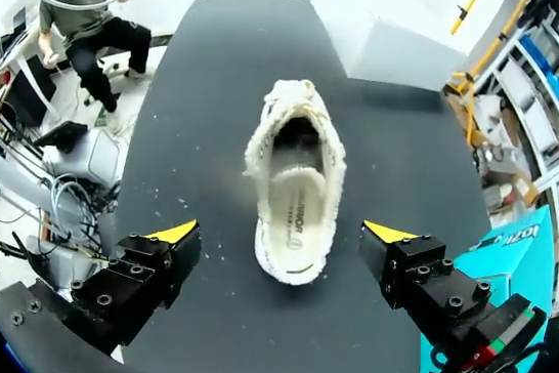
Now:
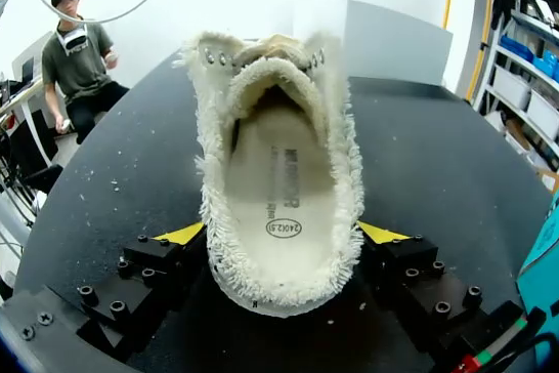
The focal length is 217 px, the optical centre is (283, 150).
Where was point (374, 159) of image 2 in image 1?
[356, 187]
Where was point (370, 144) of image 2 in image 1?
[357, 173]
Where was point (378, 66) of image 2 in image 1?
[387, 73]
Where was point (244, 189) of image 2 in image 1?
[281, 220]
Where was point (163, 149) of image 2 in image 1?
[215, 170]
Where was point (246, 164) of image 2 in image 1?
[281, 204]
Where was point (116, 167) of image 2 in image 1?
[180, 186]
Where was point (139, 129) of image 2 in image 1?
[186, 143]
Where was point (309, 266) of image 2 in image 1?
[309, 263]
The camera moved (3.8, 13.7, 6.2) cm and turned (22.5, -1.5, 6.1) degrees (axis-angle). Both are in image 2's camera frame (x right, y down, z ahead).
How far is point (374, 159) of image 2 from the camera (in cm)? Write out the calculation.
In image 1: (356, 187)
Lens distortion: too large to triangulate
Estimated depth ≈ 18.2 cm
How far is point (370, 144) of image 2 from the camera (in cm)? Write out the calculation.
In image 1: (357, 173)
Lens distortion: small
Corrected for the turn = (357, 173) rotated by (-22.5, 1.5, -6.1) degrees = (380, 259)
Shift in y = 259 - 144 = 115 px
Pixels from centre = 259 - 150 = 109 px
Depth = (focal length × move down - pixels from centre × move ahead) / shift = (217 × 13.7 - 109 × 6.2) / 115 = (2972.9 - 675.8) / 115 = 2297.1 / 115 = 20.0 cm
